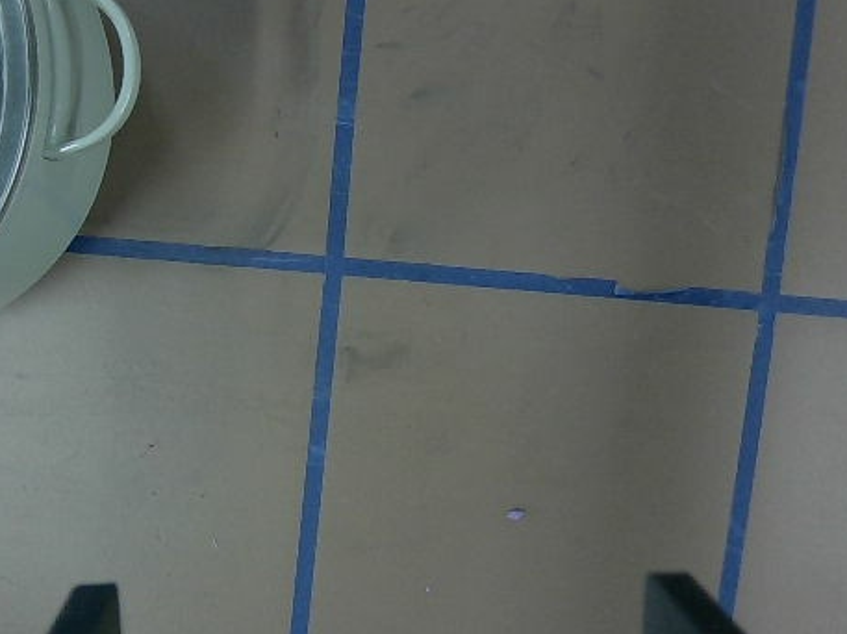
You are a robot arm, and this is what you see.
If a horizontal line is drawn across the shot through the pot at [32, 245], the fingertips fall below it.
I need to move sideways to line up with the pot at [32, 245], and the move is 137 mm left.
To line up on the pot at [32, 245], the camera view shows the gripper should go up.
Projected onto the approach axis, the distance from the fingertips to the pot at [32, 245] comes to 229 mm.
